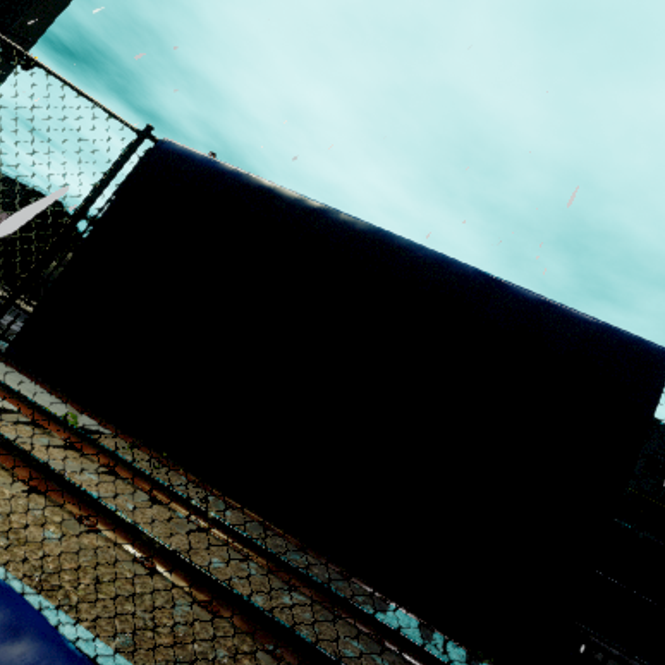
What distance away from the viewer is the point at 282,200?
155 inches

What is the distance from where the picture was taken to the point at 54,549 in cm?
479

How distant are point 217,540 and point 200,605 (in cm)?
247

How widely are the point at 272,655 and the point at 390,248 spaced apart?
328 cm

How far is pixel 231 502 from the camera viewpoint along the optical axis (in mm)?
9573

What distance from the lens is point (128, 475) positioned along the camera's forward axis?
7.82 meters

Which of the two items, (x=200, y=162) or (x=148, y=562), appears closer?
(x=200, y=162)

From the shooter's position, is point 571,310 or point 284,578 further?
point 284,578

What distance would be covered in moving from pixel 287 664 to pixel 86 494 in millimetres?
2402

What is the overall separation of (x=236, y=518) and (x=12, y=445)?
402 centimetres

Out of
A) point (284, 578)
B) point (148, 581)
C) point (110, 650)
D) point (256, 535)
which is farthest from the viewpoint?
point (256, 535)

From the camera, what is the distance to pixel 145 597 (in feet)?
15.3

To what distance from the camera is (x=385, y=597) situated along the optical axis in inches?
333

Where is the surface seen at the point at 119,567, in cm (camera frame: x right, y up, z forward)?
(-167, -187, 491)

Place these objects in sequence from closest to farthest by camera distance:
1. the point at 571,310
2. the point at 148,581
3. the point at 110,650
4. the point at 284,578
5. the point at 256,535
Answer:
1. the point at 571,310
2. the point at 110,650
3. the point at 148,581
4. the point at 284,578
5. the point at 256,535

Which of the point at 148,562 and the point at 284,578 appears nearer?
the point at 148,562

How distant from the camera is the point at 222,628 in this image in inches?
185

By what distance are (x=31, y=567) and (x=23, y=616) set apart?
163 cm

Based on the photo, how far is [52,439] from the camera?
26.0ft

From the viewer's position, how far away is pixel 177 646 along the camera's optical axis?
4.23 m

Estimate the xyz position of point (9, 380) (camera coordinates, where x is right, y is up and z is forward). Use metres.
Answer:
(-5.31, -0.72, 10.13)

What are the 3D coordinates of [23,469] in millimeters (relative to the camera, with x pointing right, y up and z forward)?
(-2886, -1265, 5818)

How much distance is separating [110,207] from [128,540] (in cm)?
297
